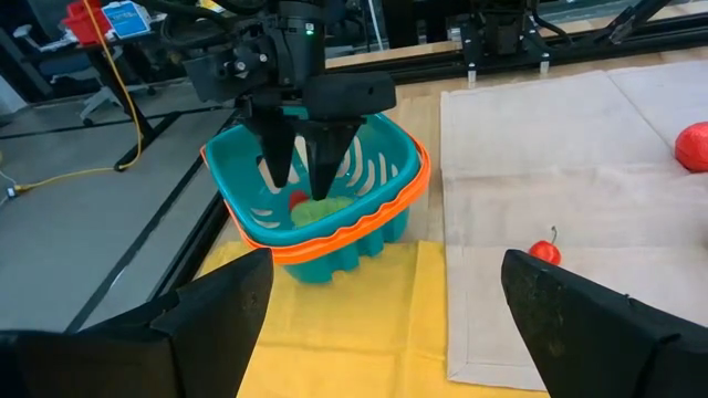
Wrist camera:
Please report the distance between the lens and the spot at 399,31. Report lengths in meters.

0.866

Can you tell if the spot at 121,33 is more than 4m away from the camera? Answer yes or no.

No

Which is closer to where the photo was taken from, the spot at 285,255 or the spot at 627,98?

spot at 285,255

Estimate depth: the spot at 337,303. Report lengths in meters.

0.308

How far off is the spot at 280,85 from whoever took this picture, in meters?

0.268

